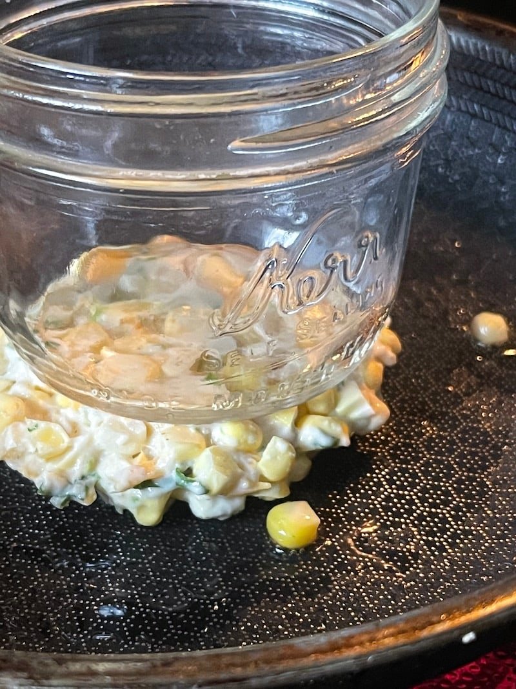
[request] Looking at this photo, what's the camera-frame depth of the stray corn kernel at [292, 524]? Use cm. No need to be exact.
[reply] 23
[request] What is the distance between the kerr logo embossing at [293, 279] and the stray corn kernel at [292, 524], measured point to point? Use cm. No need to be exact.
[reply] 4
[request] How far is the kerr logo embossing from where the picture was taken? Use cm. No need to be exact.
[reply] 24
